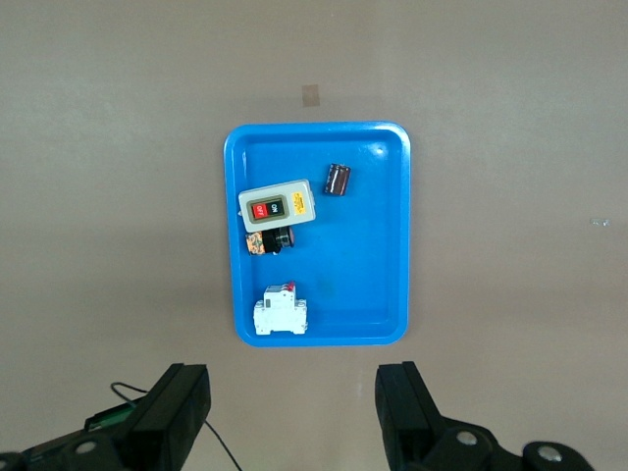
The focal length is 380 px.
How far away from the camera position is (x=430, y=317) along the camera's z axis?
1.981ft

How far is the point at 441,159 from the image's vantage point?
55.9 centimetres

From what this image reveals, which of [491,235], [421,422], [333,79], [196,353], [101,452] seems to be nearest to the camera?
[101,452]

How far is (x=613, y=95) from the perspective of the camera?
540 mm

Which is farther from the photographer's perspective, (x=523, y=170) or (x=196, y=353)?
(x=196, y=353)

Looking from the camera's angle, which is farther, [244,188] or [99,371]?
[99,371]

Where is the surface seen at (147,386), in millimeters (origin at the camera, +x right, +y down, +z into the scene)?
(-283, 244, 631)

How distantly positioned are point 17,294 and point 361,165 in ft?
1.907

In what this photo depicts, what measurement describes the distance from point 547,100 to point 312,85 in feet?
1.108

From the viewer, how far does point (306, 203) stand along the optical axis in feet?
1.712

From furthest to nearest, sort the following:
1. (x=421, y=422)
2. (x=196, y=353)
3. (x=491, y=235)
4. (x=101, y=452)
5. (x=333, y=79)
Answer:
(x=196, y=353) > (x=491, y=235) > (x=333, y=79) > (x=421, y=422) > (x=101, y=452)

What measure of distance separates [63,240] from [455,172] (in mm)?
609

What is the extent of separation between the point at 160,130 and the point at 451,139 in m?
0.427

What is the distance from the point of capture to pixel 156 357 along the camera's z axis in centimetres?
62.1

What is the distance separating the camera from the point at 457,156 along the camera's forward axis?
21.95 inches

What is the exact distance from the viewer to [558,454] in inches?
4.20

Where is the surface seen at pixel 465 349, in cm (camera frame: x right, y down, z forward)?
(24.1, 17.8, 61.3)

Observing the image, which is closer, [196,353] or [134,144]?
[134,144]

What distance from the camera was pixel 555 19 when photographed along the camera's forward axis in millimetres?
522

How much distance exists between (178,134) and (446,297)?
47.8 cm

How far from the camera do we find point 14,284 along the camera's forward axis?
0.600 metres

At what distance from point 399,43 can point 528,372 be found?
552 mm

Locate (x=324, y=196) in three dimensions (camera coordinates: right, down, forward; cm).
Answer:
(1.1, -6.4, 56.9)
